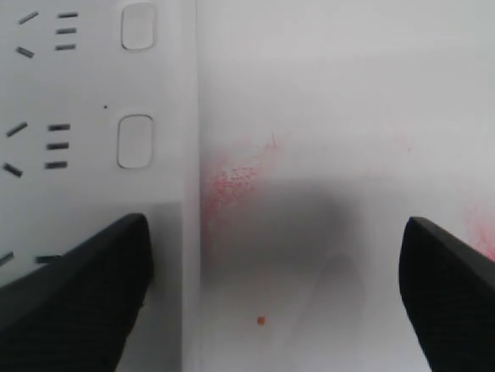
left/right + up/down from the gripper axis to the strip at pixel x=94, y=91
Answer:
6.0 cm to the left, then 4.3 cm up
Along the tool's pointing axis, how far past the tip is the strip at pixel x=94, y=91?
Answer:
About 3.8 cm
